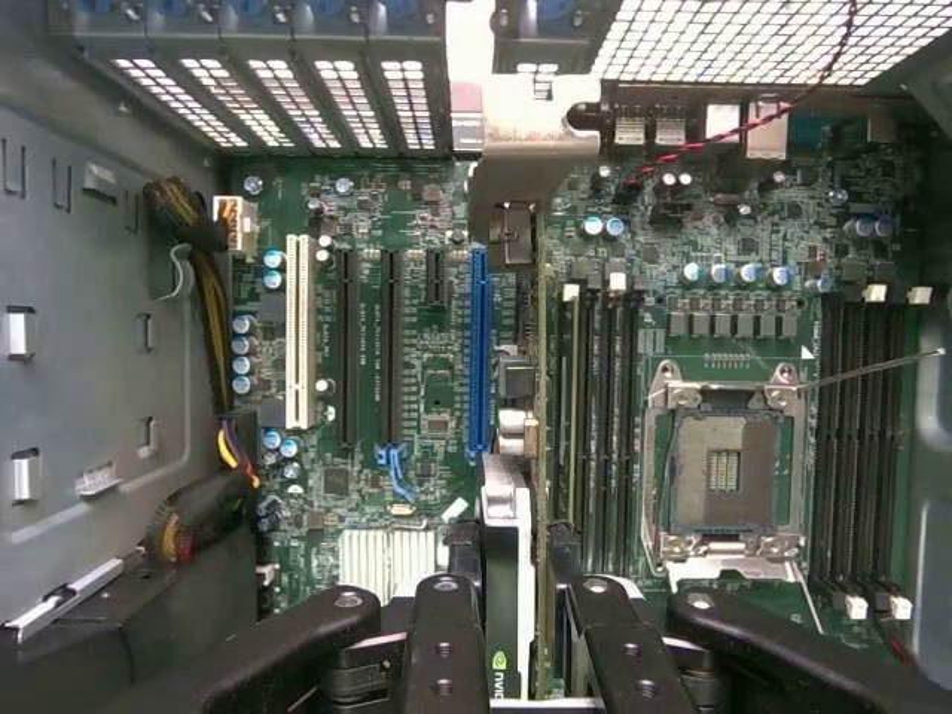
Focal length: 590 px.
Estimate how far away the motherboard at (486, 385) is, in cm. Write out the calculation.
Actual size ≈ 31.5 cm
Endpoints: (234, 385), (908, 385)
Apparent size = 908 − 234 = 674 px
Depth = focal length × actual size / apparent size = 590 × 31.5 / 674 = 27.6 cm
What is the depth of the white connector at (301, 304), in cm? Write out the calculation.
Actual size ≈ 8.5 cm
Endpoints: (301, 235), (301, 427)
Apparent size = 427 − 235 = 192 px
Depth = focal length × actual size / apparent size = 590 × 8.5 / 192 = 26.1 cm
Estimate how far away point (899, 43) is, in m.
0.200
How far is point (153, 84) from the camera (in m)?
0.188
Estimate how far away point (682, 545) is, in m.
0.273
